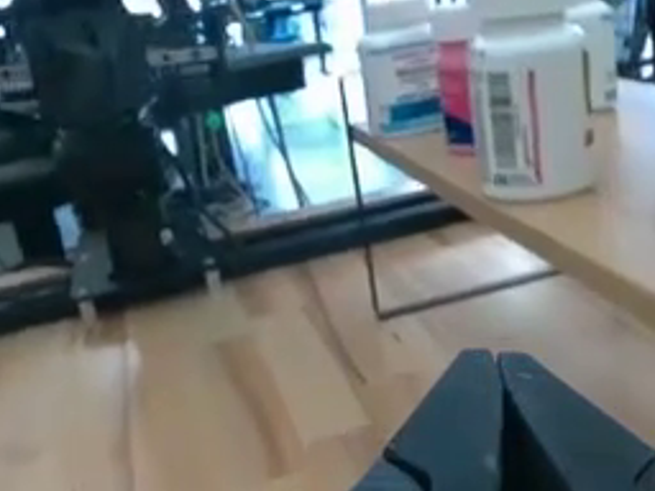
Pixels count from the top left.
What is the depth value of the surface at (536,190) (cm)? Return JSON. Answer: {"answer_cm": 34.2}
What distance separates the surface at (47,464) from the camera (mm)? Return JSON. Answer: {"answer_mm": 507}
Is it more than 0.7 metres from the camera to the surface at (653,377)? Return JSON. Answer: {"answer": false}
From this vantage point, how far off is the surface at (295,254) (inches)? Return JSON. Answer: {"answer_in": 30.6}
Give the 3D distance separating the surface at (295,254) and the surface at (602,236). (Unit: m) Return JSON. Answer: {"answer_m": 0.501}
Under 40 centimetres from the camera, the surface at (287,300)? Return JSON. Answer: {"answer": false}
